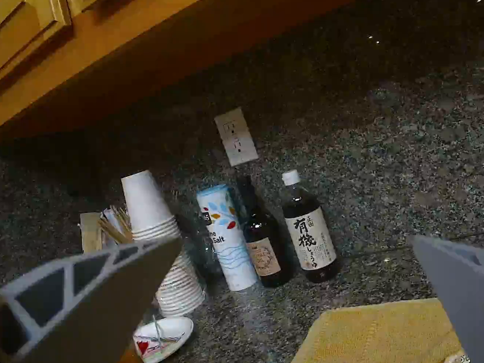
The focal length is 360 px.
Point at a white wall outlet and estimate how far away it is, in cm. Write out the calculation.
Position in the image: (232, 127)
Endpoints: (227, 112), (245, 162)
Span in pixels = √((245 − 227)² + (162 − 112)²) = 53 px
Actual span ≈ 10.9 cm
Distance from the camera = focal length × actual span / span in pixels = 360 × 10.9 / 53 = 74.0 cm
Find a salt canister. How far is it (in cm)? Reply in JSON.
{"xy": [216, 207], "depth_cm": 70.1}
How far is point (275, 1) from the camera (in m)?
0.496
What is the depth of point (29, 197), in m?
0.731
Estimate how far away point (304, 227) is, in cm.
61.6
